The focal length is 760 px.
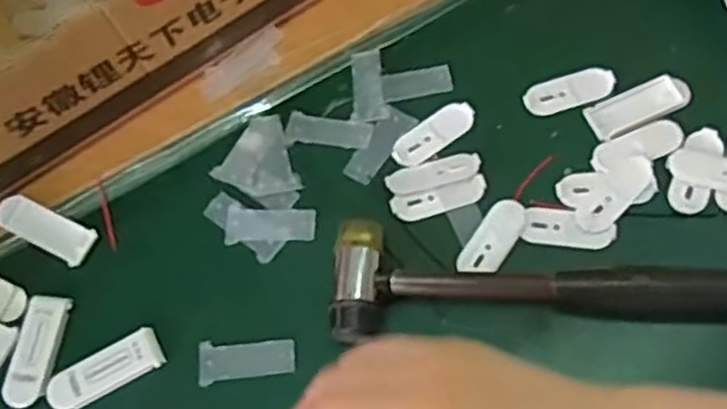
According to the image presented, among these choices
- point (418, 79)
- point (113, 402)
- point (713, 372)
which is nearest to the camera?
point (713, 372)

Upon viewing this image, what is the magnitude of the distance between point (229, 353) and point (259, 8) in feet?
0.634

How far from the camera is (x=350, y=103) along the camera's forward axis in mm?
434

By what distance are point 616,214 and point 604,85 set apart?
0.077 m

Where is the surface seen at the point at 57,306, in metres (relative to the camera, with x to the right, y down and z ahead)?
(-0.158, 0.054, 0.407)

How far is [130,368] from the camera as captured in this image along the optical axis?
0.385m

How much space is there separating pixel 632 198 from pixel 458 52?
0.429 feet

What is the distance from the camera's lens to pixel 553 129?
41.1cm

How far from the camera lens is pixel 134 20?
1.277 feet

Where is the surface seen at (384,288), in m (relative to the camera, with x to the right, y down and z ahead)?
(0.011, 0.042, 0.374)

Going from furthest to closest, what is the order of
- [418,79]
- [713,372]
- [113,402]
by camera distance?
[418,79] > [113,402] > [713,372]

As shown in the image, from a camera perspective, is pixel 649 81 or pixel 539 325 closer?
pixel 539 325

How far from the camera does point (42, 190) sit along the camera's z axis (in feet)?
1.428

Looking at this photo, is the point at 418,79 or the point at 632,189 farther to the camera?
the point at 418,79

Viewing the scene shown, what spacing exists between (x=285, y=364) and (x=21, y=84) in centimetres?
18.4

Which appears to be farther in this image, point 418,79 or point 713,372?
point 418,79

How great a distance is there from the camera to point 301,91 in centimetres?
44.4

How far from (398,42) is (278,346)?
19.0 centimetres

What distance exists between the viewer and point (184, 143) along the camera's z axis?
448 millimetres

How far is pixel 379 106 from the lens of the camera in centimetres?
43.1

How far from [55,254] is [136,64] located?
11.0 centimetres

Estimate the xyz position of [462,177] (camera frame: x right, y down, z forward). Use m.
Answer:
(0.053, -0.014, 0.404)

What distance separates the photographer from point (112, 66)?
405 mm
